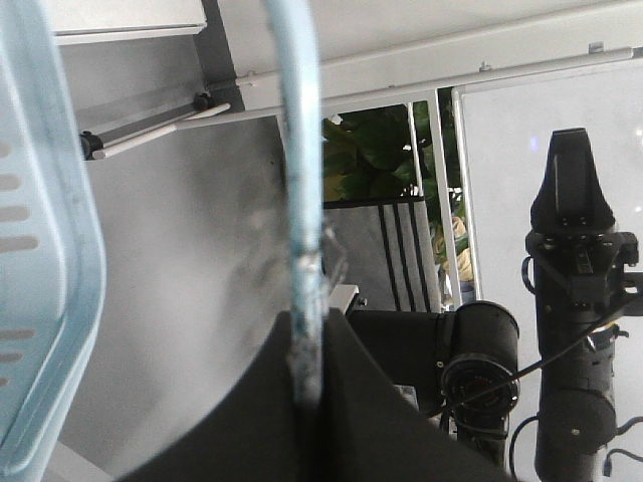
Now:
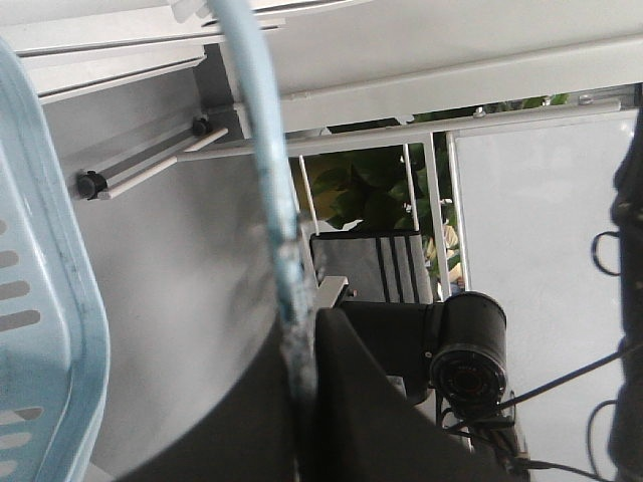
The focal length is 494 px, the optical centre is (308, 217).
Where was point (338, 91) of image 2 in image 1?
[341, 62]
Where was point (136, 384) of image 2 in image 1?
[128, 356]
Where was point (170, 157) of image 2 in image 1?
[169, 124]
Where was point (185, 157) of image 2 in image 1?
[185, 125]
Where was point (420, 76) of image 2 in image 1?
[425, 44]
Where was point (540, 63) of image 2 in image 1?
[549, 27]
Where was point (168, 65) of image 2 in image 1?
[167, 27]
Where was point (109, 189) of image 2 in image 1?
[104, 148]
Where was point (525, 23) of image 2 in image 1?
out of view
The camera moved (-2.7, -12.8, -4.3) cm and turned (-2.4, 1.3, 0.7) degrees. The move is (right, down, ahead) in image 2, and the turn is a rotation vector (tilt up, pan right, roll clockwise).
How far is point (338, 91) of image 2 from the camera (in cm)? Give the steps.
Match in image 1: (341, 62)
Lens distortion: small
Corrected for the turn = (341, 62) rotated by (2.4, -1.3, -0.7) degrees = (328, 39)
Shift in y = 39 - 91 = -52 px
Pixels from centre = 39 - 217 = -178 px
Depth = (focal length * move down - pixels from centre * move ahead) / shift = (494 * (-12.8) - (-178) * (-4.3)) / (-52) = (-6323.2 - 765.4) / (-52) = -7088.6 / (-52) = 136.3 cm
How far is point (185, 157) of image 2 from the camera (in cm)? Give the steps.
Match in image 1: (185, 125)
Lens distortion: small
Corrected for the turn = (185, 125) rotated by (2.4, -1.3, -0.7) degrees = (171, 104)
Shift in y = 104 - 157 = -53 px
Pixels from centre = 104 - 217 = -113 px
Depth = (focal length * move down - pixels from centre * move ahead) / shift = (494 * (-12.8) - (-113) * (-4.3)) / (-53) = (-6323.2 - 485.9) / (-53) = -6809.1 / (-53) = 128.5 cm
